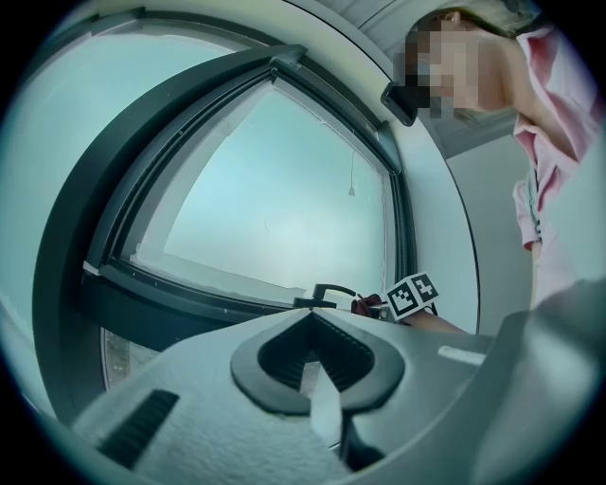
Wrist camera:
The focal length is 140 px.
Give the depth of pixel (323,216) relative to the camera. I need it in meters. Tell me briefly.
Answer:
The range from the camera to pixel (323,216) is 0.422 metres.
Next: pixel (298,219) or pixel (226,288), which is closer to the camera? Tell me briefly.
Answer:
Depth-wise, of pixel (298,219) and pixel (226,288), the nearer is pixel (226,288).
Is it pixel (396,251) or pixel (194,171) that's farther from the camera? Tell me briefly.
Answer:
Of pixel (396,251) and pixel (194,171), the more remote from the camera is pixel (396,251).
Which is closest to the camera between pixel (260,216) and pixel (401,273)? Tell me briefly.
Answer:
Comparing pixel (260,216) and pixel (401,273), the smaller distance from the camera belongs to pixel (260,216).
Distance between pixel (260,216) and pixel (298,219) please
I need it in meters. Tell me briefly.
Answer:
The straight-line distance between pixel (260,216) and pixel (298,219) is 0.101 metres.
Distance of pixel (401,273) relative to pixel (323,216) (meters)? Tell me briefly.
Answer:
The direct distance between pixel (323,216) and pixel (401,273) works out to 0.412 metres.
